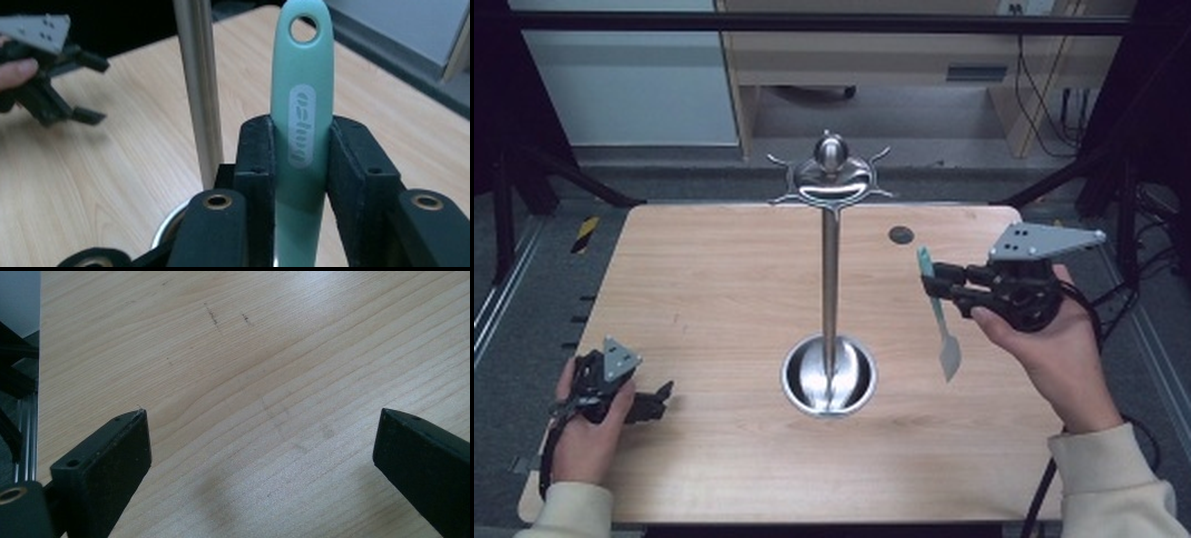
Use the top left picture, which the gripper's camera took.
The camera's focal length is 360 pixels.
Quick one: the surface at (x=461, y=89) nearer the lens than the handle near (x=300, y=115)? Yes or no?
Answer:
no
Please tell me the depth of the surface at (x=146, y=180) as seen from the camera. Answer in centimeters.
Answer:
around 43.9 cm
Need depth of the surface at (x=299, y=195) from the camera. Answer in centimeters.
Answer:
around 10.8 cm
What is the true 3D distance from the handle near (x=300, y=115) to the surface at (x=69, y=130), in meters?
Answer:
around 0.480 m
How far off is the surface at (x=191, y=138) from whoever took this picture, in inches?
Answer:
around 19.1 in
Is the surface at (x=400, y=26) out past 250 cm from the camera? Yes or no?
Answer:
no
